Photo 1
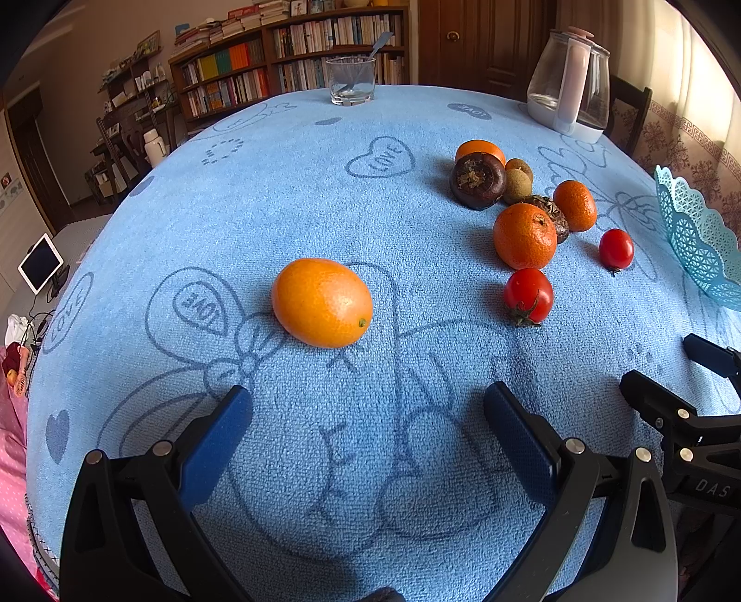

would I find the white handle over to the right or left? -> right
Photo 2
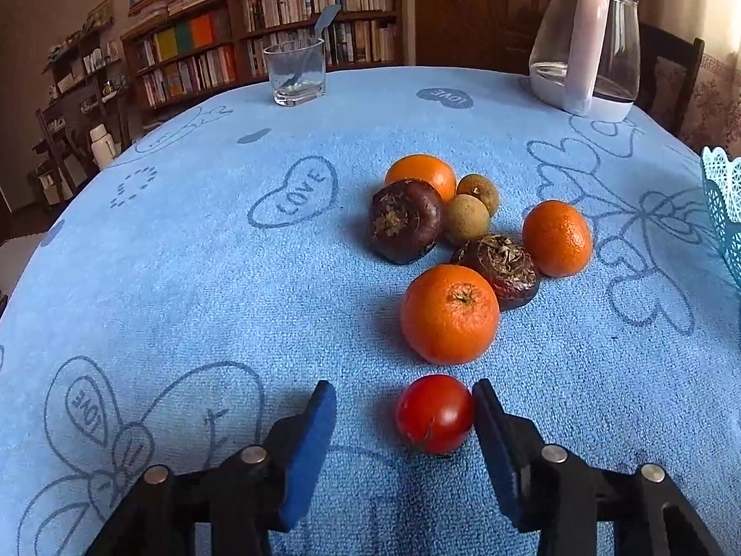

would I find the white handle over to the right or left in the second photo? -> right
